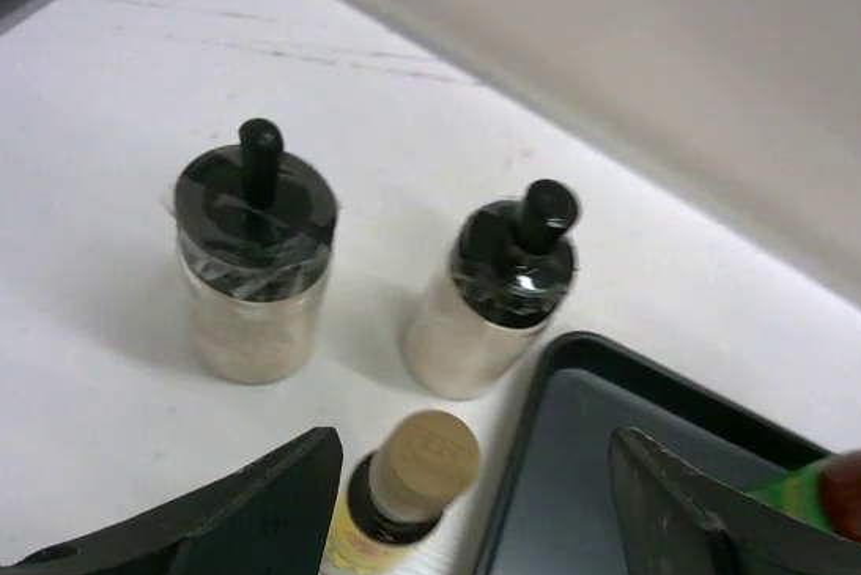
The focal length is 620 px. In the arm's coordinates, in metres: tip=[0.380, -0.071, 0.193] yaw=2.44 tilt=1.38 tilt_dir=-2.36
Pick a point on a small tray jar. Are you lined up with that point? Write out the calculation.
Small tray jar: at (254, 251)
Going straight down, the gripper lands at: (433, 481)
Offset right in the image ≈ -0.063 m
Offset up in the image ≈ 0.095 m
Image right, in the arm's axes = (cos(yaw), sin(yaw)) = (cos(2.44), sin(2.44)) = (-0.764, 0.645)
Image up, in the arm's axes = (-sin(yaw), cos(yaw)) = (-0.645, -0.764)
Move = offset right * image right + offset up * image up = -0.063 * (-0.764, 0.645) + 0.095 * (-0.645, -0.764) = (-0.013, -0.113) m
Goal = tip + move = (0.380, -0.071) + (-0.013, -0.113) = (0.367, -0.184) m
Length of the move = sqrt((-0.013)^2 + (-0.113)^2) = 0.114 m
Lined up (within 0.02 m)? 0.114 >= 0.02, so no
